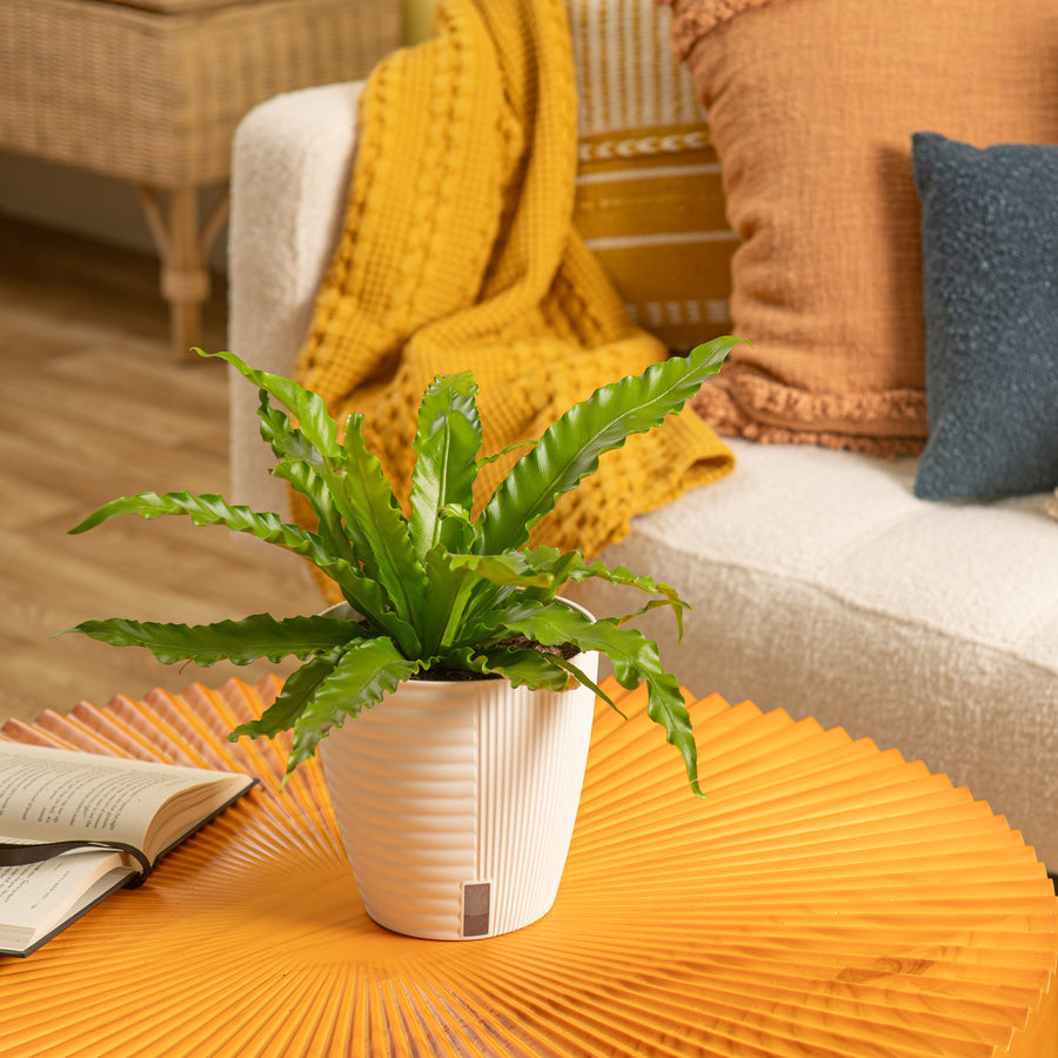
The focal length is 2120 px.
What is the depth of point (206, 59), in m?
2.767
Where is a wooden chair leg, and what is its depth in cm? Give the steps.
Location: (182, 256)
Opposite edges: (178, 187), (189, 357)
Span in the image = sqrt((189 - 178)^2 + (357 - 187)^2) = 170 px
Real span ≈ 23.7 cm
Depth = focal length * real span / span in the image = 2120 * 23.7 / 170 = 295.6 cm
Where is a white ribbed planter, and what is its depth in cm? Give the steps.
Location: (461, 803)
Opposite edges: (372, 916), (588, 653)
Span in the image = sqrt((588 - 372)^2 + (916 - 653)^2) = 340 px
Real span ≈ 18.8 cm
Depth = focal length * real span / span in the image = 2120 * 18.8 / 340 = 117.2 cm
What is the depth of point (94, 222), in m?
3.610
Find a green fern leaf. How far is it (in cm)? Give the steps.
Location: (223, 637)
Opposite edges: (57, 633), (360, 637)
Span in the image = sqrt((360 - 57)^2 + (637 - 633)^2) = 303 px
Real span ≈ 16.9 cm
Depth = focal length * real span / span in the image = 2120 * 16.9 / 303 = 118.2 cm
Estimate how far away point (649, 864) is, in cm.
122.8
